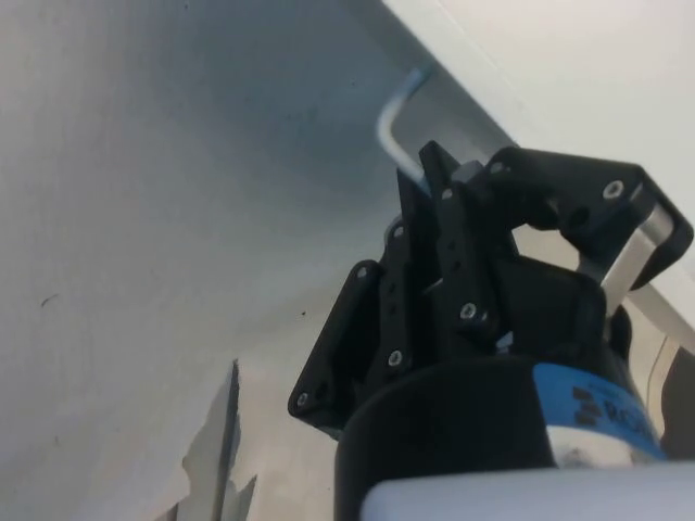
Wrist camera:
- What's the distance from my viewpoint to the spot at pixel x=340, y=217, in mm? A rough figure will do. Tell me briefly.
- Somewhere near 533 mm.
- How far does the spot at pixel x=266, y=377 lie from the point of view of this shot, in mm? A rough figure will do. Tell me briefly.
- 569 mm, roughly.
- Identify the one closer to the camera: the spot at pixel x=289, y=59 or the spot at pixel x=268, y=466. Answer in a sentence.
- I'd say the spot at pixel x=289, y=59.
